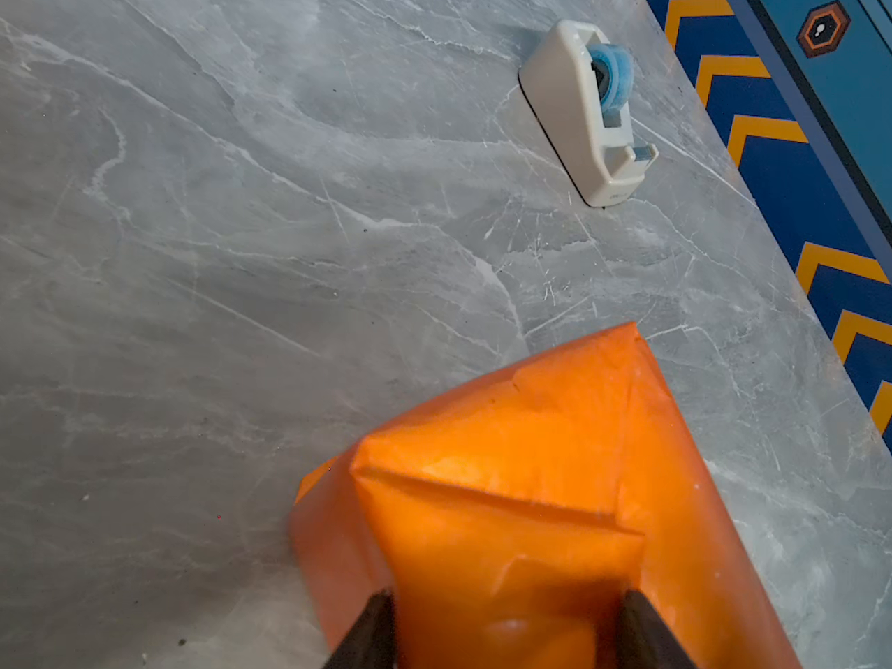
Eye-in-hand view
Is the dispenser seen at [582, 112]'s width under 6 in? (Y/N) Y.
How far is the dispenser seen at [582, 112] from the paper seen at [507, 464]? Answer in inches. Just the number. 12.0
